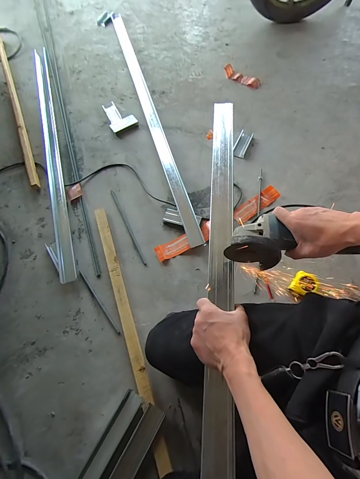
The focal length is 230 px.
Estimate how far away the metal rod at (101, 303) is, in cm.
68.6
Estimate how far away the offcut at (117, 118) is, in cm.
98.7
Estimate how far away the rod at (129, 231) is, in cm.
79.0
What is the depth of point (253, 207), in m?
0.790
